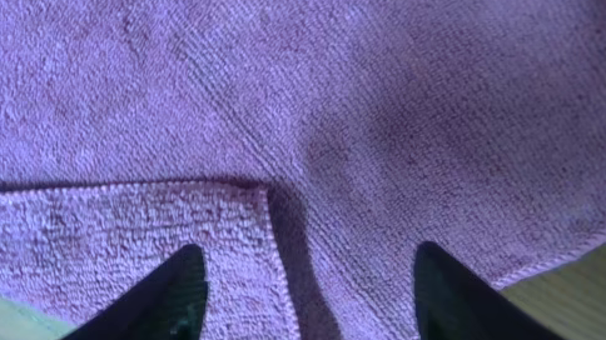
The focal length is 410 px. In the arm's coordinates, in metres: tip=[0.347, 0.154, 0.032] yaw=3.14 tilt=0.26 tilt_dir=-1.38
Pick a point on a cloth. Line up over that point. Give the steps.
Cloth: at (421, 61)
Spot straight below the gripper: (311, 205)
Error right in the image ≈ 0.034 m
Error up in the image ≈ 0.048 m
Image right, in the arm's axes = (cos(yaw), sin(yaw)) = (cos(3.14), sin(3.14)) = (-1.000, 0.002)
Image up, in the arm's axes = (-sin(yaw), cos(yaw)) = (-0.002, -1.000)
Move = error right × image right + error up × image up = 0.034 × (-1.000, 0.002) + 0.048 × (-0.002, -1.000) = (-0.034, -0.048) m
Goal = tip + move = (0.347, 0.154) + (-0.034, -0.048) = (0.313, 0.106) m
Distance to move = √((-0.034)² + (-0.048)²) = 0.059 m
Lined up before the move (within 0.02 m)? 0.059 ≥ 0.02, so no
